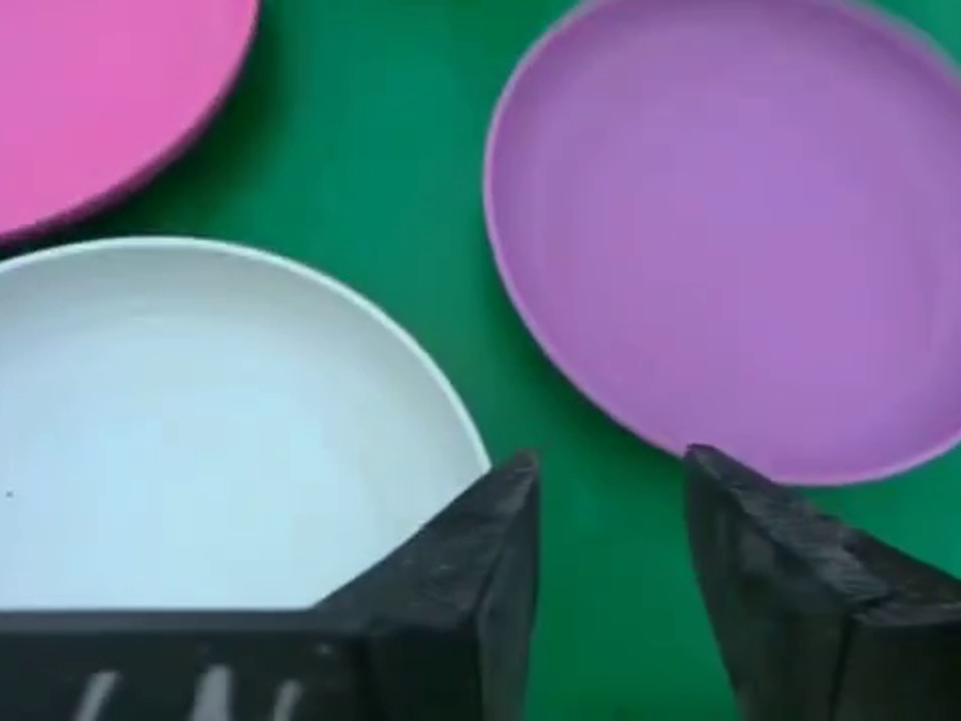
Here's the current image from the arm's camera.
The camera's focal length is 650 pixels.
Prompt: to point at the purple plate at pixel <767, 221> how must the gripper move in left right and up down
Roughly is fine.
Response: Right 7 centimetres; up 2 centimetres.

Prompt: Do we move right or left to line up with the white plate at pixel <145, 419>?
Response: Left.

Prompt: Along the gripper's pointing direction, would the white plate at pixel <145, 419> lie beyond a 10 centimetres advance? Answer yes or no.
Response: No.

